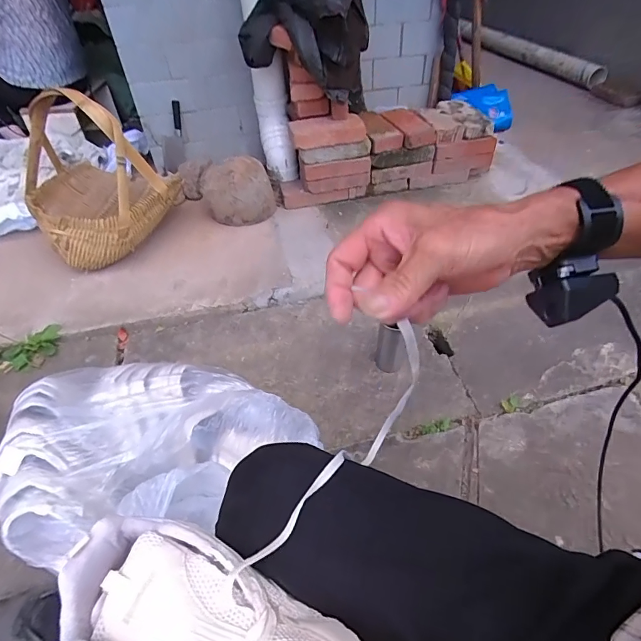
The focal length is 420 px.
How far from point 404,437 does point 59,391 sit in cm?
71.6

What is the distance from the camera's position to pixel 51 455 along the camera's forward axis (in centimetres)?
74.9

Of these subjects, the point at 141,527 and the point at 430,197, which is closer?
the point at 141,527

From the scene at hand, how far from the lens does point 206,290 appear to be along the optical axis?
3.935 ft

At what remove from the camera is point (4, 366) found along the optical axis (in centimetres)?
106.9

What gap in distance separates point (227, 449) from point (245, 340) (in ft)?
1.41

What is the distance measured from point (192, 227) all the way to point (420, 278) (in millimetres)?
1265

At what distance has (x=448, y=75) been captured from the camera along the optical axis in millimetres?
1657

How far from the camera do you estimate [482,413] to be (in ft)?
3.06

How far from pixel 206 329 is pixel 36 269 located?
656 mm

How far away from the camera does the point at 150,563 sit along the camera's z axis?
0.975 feet

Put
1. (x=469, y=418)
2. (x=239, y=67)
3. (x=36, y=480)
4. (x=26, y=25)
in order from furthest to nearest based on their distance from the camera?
1. (x=26, y=25)
2. (x=239, y=67)
3. (x=469, y=418)
4. (x=36, y=480)

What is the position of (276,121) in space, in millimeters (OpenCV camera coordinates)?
(-156, -715, 1495)

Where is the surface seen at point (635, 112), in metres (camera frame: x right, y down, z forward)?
(1.549, -1.024, 1.990)

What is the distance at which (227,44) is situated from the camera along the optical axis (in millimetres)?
1348

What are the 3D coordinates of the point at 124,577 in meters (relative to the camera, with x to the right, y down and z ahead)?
(-0.134, 0.176, 0.293)

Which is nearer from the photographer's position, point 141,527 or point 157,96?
point 141,527

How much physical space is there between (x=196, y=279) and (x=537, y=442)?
97.4cm

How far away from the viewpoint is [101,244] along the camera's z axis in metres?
1.19

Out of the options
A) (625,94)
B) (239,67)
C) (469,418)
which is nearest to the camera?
(469,418)

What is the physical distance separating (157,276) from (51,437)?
58.7 cm

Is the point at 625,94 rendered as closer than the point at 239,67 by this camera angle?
No

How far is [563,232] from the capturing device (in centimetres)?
27.2
